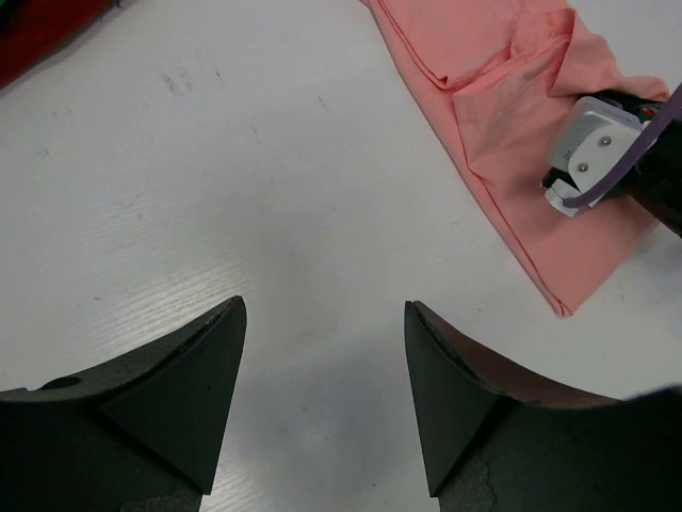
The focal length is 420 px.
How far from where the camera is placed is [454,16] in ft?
1.26

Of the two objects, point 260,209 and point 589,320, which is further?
point 589,320

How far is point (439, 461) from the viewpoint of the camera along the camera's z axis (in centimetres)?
10.1

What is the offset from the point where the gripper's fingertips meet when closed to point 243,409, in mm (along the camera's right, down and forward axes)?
(-63, 89, 147)

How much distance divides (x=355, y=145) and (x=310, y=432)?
23.0cm

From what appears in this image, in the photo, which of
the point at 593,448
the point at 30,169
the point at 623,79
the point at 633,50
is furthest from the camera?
the point at 633,50

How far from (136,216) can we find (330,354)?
0.18 m

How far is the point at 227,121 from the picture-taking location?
0.33m

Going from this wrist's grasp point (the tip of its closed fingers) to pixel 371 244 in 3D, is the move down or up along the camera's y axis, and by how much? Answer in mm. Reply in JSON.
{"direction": "up", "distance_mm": 29}

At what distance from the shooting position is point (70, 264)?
0.952 feet

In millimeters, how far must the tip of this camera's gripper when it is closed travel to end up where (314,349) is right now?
173

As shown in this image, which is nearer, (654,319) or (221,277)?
(221,277)

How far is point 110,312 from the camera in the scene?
11.41 inches

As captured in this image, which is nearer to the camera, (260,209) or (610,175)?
(610,175)

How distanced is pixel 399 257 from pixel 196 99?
20.6 centimetres

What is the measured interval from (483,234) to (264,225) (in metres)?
0.19

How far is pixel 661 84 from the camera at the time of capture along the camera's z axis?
1.117ft

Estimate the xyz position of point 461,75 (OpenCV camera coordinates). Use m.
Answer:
(0.107, -0.161, 0.363)

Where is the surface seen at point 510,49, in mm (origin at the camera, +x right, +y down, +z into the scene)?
(156, -190, 375)

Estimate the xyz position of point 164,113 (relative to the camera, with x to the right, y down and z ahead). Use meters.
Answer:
(-0.136, -0.113, 0.323)

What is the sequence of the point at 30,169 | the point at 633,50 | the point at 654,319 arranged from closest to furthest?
the point at 30,169 → the point at 654,319 → the point at 633,50

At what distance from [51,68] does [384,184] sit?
27.0 centimetres

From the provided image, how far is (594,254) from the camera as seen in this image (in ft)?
1.19

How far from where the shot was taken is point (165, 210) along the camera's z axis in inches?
12.22

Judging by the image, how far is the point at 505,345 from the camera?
0.35 metres

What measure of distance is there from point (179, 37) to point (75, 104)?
0.10 m

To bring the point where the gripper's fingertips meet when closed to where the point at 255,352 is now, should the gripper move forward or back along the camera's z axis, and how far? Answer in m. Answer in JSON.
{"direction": "forward", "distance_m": 0.156}
